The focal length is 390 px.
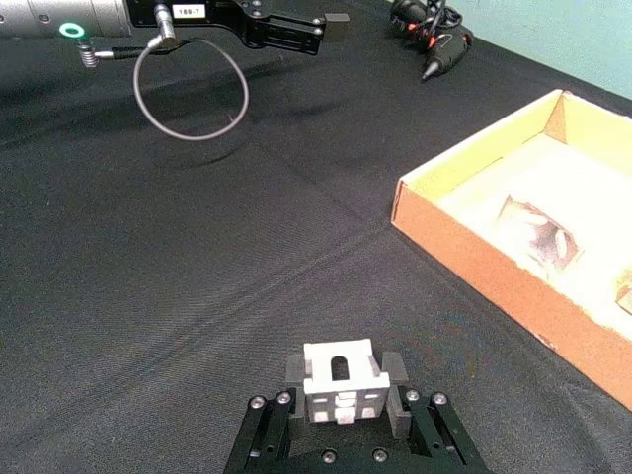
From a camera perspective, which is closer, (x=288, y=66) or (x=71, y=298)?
(x=71, y=298)

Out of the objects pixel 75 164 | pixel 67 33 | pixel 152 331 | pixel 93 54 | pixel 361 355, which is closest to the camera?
pixel 361 355

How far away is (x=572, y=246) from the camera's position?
22.4cm

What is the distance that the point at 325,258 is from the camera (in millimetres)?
253

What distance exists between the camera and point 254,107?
37.4 cm

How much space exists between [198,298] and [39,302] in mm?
93

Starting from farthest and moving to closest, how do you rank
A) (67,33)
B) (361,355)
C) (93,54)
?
(93,54)
(67,33)
(361,355)

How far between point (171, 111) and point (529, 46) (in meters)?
0.68

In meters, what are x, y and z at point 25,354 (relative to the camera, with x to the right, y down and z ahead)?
(-0.154, 0.062, 0.205)

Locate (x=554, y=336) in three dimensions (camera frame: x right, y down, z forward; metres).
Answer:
(0.128, 0.053, 0.207)

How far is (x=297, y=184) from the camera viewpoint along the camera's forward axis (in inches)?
11.85

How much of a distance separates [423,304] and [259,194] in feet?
0.47

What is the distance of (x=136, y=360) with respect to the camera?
0.669ft

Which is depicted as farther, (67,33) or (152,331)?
(67,33)

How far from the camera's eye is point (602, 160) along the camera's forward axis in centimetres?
32.6

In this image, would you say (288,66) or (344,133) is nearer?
(344,133)

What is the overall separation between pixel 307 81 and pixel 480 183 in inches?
8.42

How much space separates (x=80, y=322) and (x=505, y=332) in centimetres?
24.1

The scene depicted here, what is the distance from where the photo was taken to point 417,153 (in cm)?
33.2

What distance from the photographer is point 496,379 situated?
20.2cm

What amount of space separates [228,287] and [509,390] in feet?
0.54

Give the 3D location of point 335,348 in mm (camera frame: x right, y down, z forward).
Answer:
(10, 56, 197)

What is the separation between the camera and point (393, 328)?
22.0 centimetres
